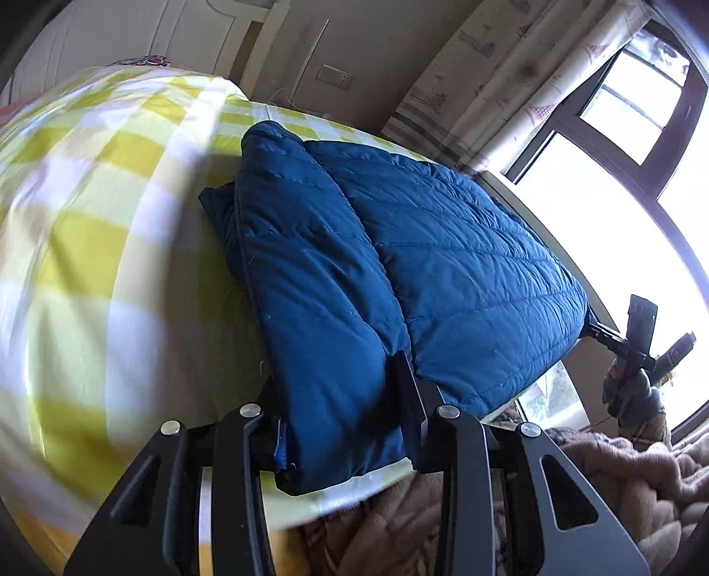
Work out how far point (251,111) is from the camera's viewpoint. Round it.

15 in

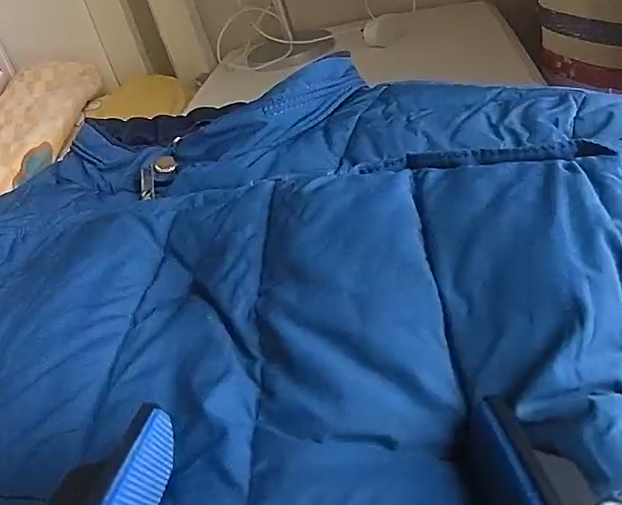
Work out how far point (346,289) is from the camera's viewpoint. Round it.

5 in

